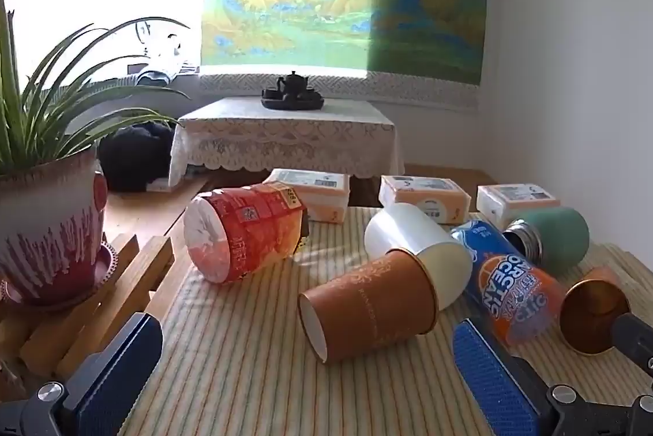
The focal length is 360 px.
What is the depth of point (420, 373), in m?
0.234
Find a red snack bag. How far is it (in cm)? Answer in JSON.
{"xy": [242, 234], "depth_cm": 29.0}
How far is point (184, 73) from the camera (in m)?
1.687
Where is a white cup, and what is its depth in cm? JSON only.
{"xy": [416, 250], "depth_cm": 27.2}
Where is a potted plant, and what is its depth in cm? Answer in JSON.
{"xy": [35, 234], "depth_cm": 23.6}
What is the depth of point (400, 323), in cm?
23.4
